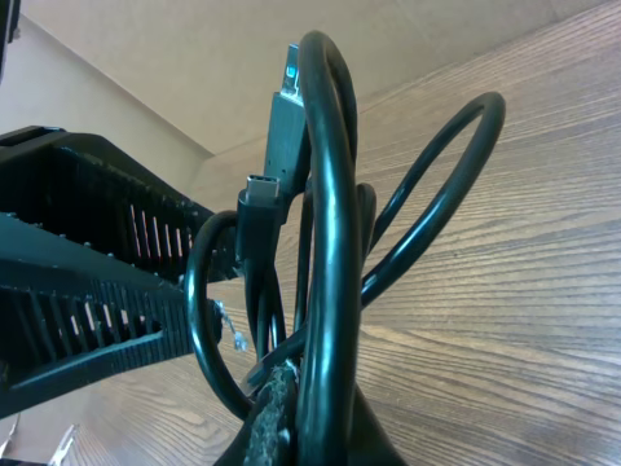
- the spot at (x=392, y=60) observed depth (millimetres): 592
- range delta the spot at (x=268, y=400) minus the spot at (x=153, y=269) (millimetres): -89
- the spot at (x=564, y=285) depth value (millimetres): 333
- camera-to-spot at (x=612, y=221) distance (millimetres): 329
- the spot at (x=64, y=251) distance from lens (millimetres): 109
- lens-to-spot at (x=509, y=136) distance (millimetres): 442
